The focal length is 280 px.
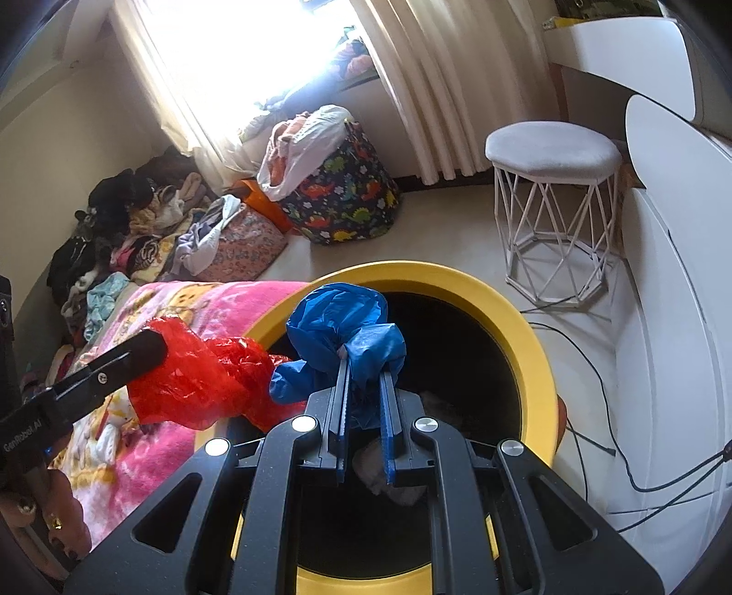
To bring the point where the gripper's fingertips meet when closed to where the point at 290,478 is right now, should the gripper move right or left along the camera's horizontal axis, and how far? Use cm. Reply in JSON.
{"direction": "left", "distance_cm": 1.9}

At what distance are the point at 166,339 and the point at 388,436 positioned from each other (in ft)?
0.39

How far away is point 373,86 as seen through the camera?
0.99 metres

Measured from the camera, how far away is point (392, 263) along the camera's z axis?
0.811 ft

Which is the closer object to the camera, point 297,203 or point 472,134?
point 472,134

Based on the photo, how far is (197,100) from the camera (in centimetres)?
114.3

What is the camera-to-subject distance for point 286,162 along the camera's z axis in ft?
3.33

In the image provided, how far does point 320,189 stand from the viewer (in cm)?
105.7

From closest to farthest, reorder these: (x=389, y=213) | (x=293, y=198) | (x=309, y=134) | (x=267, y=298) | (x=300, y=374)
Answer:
(x=300, y=374)
(x=267, y=298)
(x=309, y=134)
(x=293, y=198)
(x=389, y=213)

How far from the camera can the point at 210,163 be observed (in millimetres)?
1482

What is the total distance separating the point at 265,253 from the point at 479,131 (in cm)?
124.4

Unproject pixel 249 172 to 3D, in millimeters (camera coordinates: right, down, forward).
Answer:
(-737, -817, 1556)

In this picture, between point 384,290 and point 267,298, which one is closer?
point 384,290

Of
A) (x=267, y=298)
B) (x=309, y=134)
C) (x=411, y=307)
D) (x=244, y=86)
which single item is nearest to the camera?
(x=411, y=307)

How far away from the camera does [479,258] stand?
3.052 ft

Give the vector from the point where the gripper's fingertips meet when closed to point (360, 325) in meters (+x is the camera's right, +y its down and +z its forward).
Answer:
(-0.003, -0.025, 0.004)

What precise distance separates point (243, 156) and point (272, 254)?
27.89 inches

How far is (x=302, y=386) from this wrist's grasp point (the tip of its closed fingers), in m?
0.03

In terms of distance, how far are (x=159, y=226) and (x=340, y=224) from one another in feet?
4.04

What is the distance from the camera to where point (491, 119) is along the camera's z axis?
876mm

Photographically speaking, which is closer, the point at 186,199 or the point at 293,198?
the point at 293,198

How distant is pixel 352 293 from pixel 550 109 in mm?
1189

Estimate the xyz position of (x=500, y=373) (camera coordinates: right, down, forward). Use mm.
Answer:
(95, 51, 175)

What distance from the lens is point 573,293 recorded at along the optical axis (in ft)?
2.16

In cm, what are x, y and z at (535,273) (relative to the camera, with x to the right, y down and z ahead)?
(55.2, -8.9, 78.0)

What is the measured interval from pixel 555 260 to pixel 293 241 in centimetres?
135.7

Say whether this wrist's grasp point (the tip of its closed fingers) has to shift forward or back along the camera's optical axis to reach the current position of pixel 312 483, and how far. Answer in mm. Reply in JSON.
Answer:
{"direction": "back", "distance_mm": 65}
